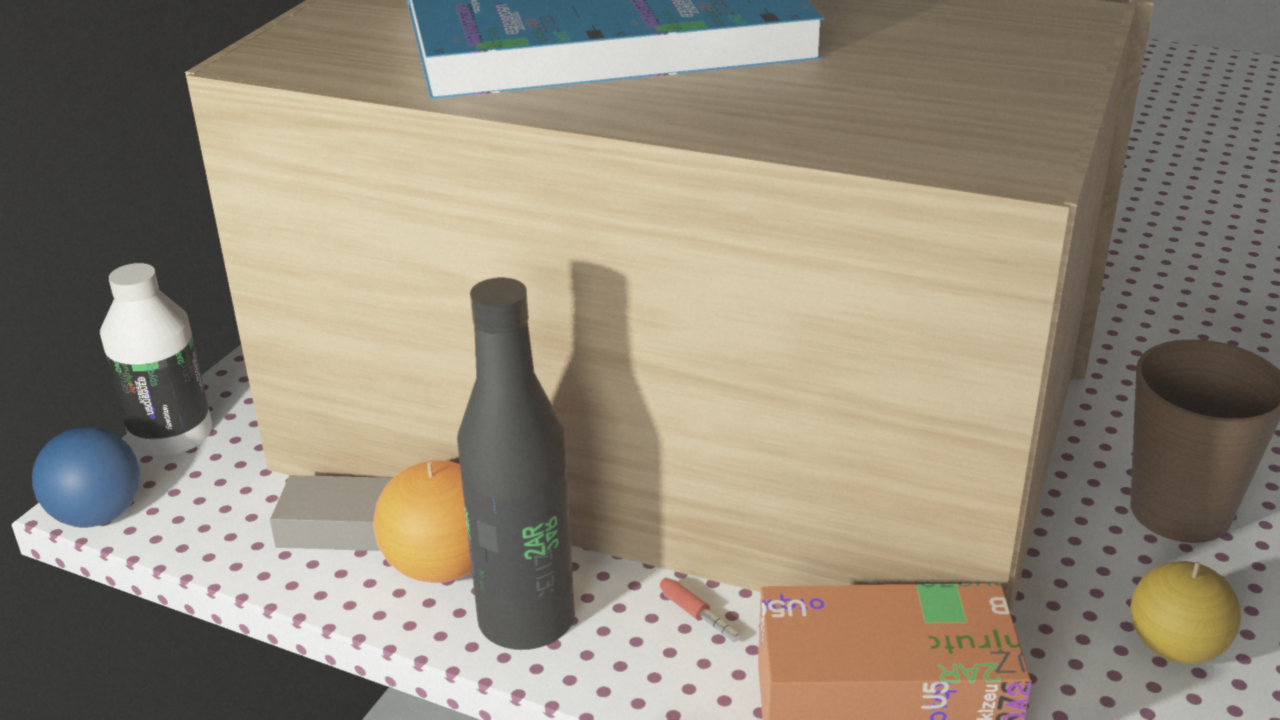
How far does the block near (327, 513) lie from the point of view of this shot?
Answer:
Approximately 92.6 centimeters.
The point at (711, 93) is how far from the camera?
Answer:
I'd say 80.7 centimeters.
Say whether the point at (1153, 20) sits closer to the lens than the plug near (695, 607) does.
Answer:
No
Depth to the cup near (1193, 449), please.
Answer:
Somewhere near 87.4 centimeters.
